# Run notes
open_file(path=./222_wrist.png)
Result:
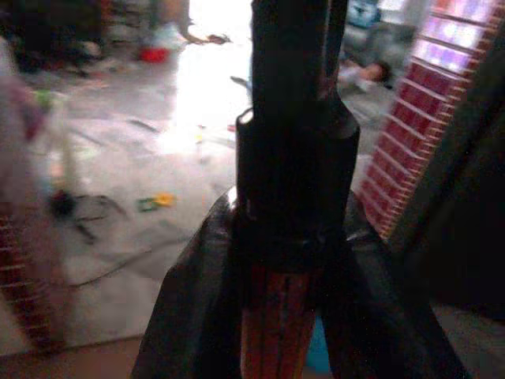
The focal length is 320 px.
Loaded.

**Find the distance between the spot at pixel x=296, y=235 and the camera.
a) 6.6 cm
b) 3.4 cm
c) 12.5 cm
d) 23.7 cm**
a)

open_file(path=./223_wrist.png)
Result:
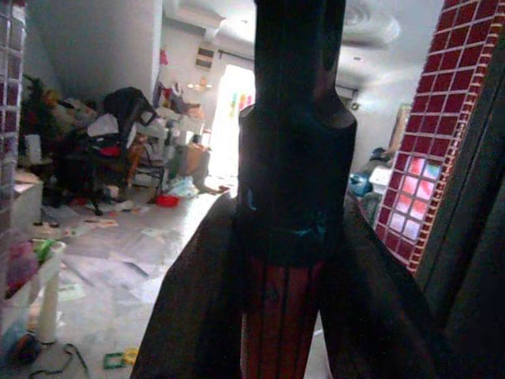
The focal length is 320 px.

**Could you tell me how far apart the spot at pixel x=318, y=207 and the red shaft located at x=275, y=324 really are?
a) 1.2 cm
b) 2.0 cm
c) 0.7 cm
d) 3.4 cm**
d)

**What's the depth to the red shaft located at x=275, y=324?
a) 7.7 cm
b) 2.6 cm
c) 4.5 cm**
a)

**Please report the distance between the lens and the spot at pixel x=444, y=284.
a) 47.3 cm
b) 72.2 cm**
b)

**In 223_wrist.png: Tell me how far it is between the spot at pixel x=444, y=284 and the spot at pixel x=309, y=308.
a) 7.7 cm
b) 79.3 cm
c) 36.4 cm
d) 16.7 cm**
b)

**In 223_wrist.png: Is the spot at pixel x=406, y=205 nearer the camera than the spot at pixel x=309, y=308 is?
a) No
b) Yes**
a)

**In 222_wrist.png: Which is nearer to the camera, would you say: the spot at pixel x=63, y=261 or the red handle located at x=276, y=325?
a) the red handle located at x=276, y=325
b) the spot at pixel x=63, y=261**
a)

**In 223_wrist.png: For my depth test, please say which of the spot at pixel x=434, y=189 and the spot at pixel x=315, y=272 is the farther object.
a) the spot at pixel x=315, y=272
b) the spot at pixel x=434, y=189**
b)

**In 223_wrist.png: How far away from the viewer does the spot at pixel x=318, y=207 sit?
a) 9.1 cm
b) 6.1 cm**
b)

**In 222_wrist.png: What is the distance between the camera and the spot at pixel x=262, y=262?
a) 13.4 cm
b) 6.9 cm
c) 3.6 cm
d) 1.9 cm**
b)

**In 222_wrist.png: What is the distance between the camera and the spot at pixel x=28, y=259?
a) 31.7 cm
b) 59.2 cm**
b)

